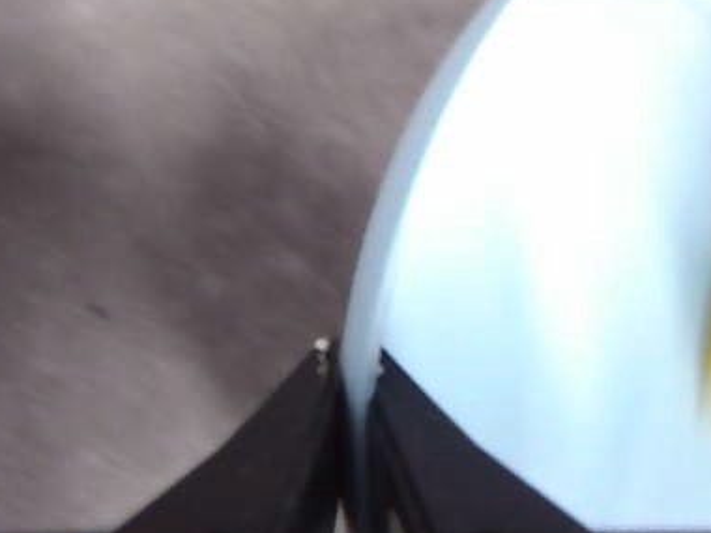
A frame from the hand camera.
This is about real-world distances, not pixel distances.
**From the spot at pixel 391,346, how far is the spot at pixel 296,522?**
Looks like 57 mm.

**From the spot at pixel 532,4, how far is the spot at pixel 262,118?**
Looks like 162 mm.

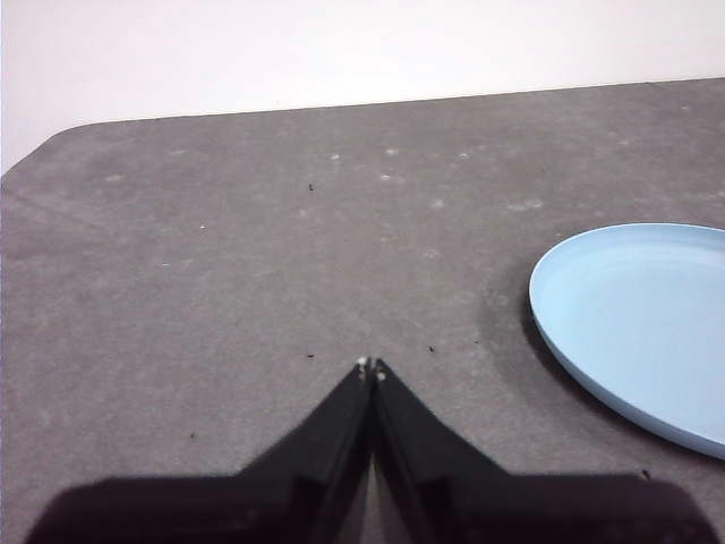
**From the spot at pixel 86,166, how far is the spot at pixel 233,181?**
Looks like 191 mm.

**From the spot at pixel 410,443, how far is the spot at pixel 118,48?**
Looks like 764 mm.

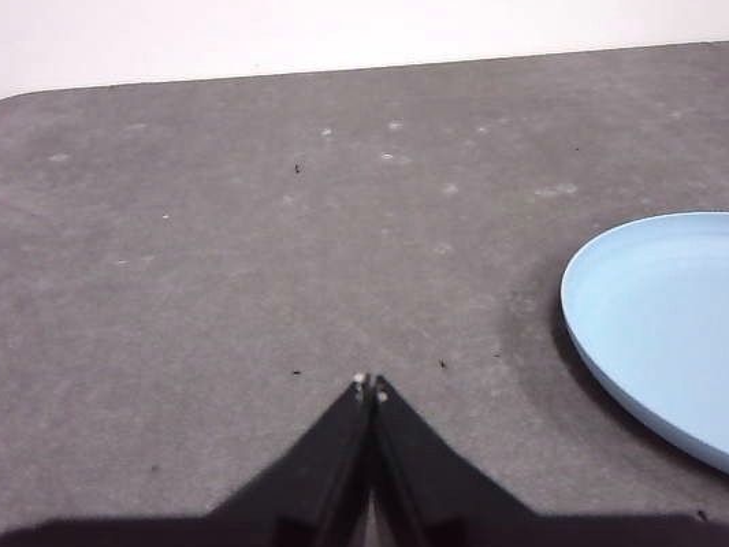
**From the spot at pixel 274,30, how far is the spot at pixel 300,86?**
Looks like 80 mm.

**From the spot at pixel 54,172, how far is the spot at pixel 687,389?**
Looks like 498 mm.

